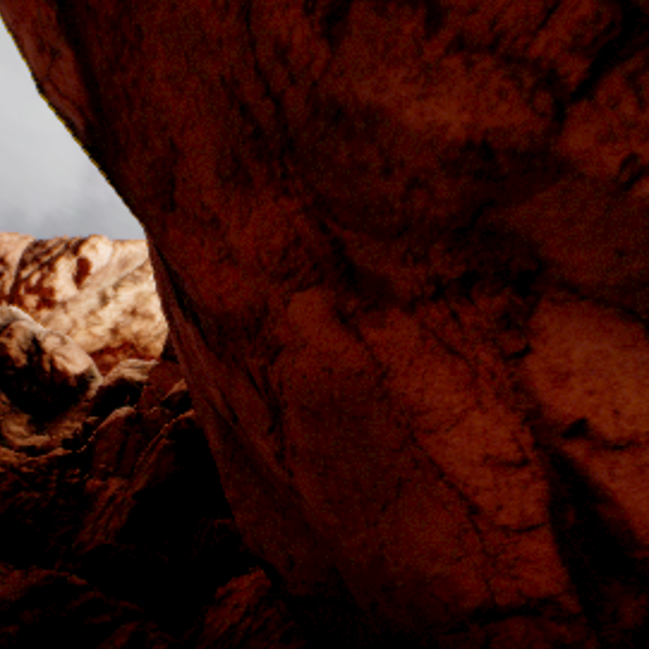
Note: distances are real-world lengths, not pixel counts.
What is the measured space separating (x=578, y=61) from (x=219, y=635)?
1638 cm

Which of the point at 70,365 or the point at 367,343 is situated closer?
the point at 367,343

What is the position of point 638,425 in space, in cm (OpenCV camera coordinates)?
(244, 84, 629)

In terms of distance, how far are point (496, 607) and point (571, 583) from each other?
104cm

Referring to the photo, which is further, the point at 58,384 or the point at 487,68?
the point at 58,384

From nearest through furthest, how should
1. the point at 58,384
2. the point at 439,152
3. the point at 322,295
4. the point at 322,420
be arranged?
the point at 439,152 → the point at 322,295 → the point at 322,420 → the point at 58,384

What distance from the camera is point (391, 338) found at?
7.47 meters

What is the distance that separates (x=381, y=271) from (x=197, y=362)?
5090mm

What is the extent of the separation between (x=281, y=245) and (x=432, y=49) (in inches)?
99.0

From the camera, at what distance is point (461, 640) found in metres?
8.50

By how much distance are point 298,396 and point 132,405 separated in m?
24.8

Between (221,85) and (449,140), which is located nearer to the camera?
(449,140)

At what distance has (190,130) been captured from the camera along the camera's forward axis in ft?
23.6

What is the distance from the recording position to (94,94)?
748 cm

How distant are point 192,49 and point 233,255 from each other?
203cm

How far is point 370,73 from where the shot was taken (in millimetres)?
5855

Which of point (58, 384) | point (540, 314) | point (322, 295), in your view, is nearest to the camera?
point (540, 314)

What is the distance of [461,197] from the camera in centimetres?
599

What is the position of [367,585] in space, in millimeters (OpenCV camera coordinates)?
(543, 3408, 9620)

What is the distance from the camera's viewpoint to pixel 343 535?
9.36m

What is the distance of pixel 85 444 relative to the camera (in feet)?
105

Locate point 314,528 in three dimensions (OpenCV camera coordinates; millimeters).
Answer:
(-154, 2864, 10388)

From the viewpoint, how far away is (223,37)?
20.9 ft
